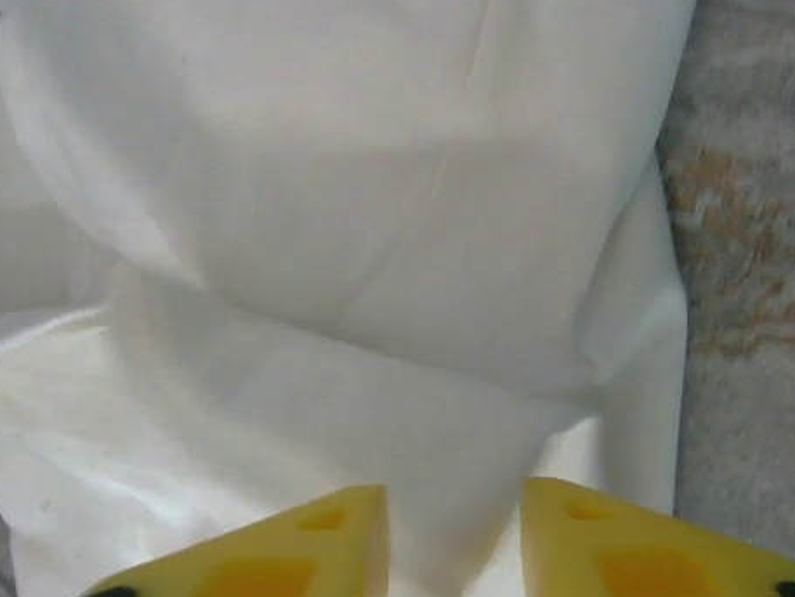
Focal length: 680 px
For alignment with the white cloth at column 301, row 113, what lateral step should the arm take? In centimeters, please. The TCP must translate sideways to align with the white cloth at column 301, row 113, by 4.1cm left.
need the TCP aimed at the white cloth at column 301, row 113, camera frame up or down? For the jaws to point directly at the white cloth at column 301, row 113, the camera frame direction is up.
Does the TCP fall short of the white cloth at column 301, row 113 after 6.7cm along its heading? Yep
